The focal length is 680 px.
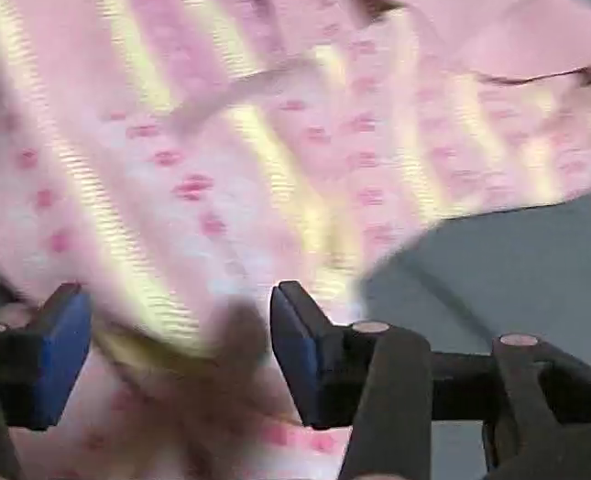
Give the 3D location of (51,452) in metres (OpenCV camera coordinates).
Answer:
(-0.069, 0.065, 0.185)

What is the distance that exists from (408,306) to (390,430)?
0.662 ft

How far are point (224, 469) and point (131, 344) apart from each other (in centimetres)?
4.8

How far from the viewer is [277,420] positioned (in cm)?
20.6

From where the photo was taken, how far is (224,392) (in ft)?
0.665

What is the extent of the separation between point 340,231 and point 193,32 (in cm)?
10.8

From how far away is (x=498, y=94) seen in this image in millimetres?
341

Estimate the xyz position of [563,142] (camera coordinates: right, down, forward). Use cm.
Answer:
(14.8, -4.8, 35.2)

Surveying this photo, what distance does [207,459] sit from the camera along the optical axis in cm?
20.2

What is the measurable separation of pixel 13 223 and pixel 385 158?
0.508ft

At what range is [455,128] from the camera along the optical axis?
0.315 metres

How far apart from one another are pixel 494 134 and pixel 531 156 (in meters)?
0.026

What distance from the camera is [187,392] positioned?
20.2 cm

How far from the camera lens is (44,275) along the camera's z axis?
200mm

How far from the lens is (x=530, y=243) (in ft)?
1.031

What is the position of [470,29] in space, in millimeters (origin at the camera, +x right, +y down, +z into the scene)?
(94, -106, 336)

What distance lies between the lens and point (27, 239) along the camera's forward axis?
0.201m
